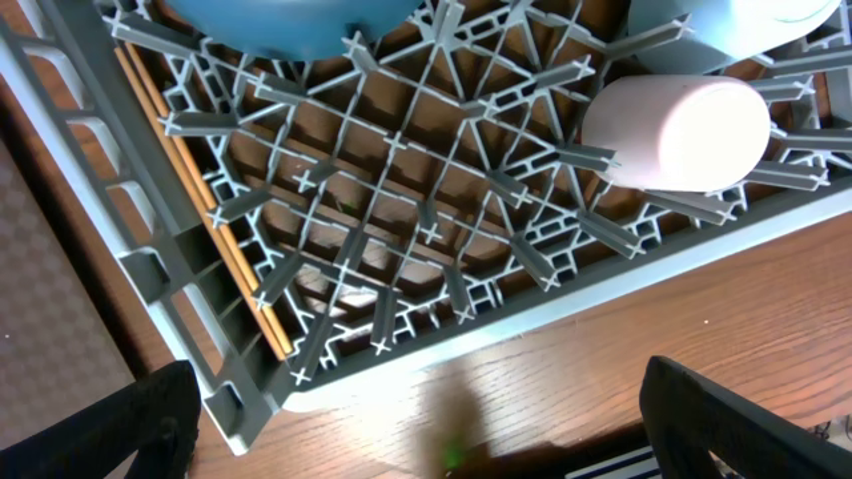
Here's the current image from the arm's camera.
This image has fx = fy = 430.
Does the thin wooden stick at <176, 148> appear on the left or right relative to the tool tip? Left for the thin wooden stick at <176, 148>.
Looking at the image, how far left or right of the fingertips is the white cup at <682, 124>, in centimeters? My estimate is 12.9 cm right.
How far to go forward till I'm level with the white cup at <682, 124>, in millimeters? 147 mm ahead.
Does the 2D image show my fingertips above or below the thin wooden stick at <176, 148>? In the 2D image, the fingertips are below the thin wooden stick at <176, 148>.
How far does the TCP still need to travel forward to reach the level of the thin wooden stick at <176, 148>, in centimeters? About 21.8 cm along the axis.
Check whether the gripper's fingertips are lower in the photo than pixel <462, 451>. No.
